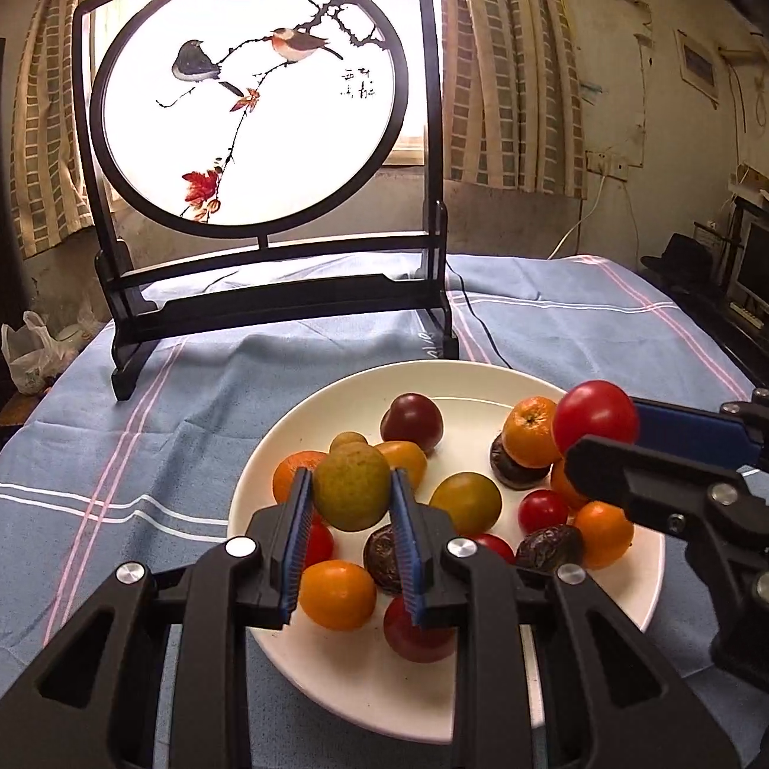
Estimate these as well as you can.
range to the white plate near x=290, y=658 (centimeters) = 12.4
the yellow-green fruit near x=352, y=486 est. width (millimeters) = 24
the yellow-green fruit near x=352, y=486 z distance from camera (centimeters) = 10.7
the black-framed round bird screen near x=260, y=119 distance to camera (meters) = 0.253
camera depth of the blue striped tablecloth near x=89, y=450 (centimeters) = 26.0
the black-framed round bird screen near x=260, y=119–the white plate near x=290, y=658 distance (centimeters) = 38.3
